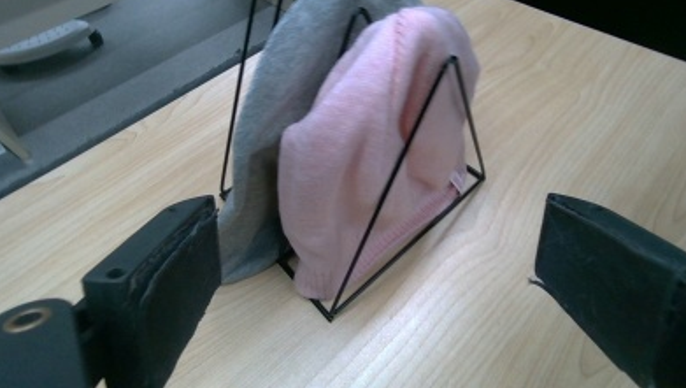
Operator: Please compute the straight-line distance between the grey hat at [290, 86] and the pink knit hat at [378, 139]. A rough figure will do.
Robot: 6 cm
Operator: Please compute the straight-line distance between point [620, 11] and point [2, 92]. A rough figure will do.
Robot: 215 cm
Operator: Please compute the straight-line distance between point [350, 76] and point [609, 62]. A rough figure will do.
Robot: 42 cm
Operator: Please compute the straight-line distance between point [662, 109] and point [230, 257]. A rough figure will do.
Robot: 45 cm
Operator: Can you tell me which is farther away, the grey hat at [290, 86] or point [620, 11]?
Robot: Point [620, 11]
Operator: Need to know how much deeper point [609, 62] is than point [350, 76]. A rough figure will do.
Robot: 27 cm
